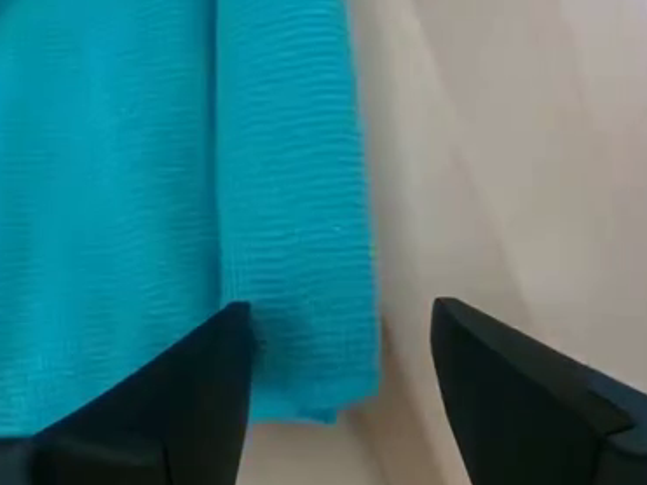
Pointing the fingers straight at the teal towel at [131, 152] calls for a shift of 1.8 inches to the left and 1.1 inches up.
